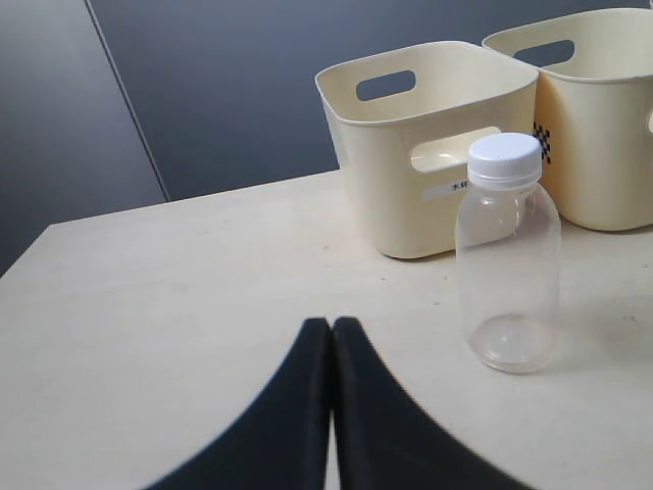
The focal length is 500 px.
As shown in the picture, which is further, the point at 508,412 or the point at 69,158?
the point at 69,158

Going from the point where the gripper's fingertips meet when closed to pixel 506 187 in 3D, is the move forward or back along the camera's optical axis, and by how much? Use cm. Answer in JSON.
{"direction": "forward", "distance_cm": 18.5}

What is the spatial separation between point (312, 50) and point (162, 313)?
2.259 feet

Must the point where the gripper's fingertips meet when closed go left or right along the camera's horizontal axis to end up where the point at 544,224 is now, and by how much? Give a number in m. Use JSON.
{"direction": "right", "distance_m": 0.134}

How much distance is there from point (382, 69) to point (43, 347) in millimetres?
488

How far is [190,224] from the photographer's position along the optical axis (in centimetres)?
66.7

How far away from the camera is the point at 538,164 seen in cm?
30.7

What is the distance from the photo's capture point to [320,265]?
20.61 inches

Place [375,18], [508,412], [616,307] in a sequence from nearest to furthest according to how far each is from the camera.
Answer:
[508,412] → [616,307] → [375,18]

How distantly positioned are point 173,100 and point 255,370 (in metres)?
0.789

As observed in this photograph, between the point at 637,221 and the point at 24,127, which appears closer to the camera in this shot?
the point at 637,221

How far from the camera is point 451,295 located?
17.39 inches

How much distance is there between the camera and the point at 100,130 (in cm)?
106.5

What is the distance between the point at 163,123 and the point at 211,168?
0.138m

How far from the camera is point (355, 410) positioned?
0.255ft

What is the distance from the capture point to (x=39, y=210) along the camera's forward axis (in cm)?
111.9

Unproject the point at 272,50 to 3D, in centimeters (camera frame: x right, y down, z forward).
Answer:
(-10.4, -34.7, 101.7)

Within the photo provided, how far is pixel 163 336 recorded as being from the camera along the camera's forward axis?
0.470 metres

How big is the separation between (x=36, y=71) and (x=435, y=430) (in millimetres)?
1145

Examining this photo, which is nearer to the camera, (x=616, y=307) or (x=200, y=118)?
(x=616, y=307)

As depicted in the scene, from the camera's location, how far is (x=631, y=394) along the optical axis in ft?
1.054

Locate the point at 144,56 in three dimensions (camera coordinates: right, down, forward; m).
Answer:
(-0.360, -0.331, 1.012)

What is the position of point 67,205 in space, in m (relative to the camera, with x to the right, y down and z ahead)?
(-0.568, -0.037, 1.120)

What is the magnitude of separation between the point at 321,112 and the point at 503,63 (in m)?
0.594

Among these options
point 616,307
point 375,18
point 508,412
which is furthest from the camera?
point 375,18

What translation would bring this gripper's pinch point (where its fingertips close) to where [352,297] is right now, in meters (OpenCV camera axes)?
(0.024, 0.038, 0.347)

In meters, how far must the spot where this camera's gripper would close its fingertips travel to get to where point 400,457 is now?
0.056
